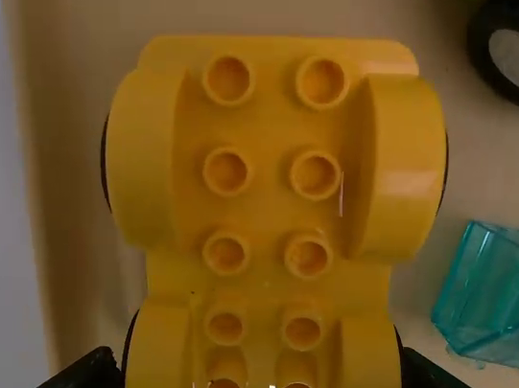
(1) How far is the loose wheel seen at column 482, row 51 laterally from where the fingertips are (cm)?
Solution: Right: 4.8cm.
(2) In the image seen by the wrist camera, must the arm shift upward or downward to aim at the loose wheel seen at column 482, row 51?
Solution: Up.
(3) If the end effector travels 3.6cm straight along where it's pointed, does it stop short of the loose wheel seen at column 482, row 51? True or false?
Solution: False.
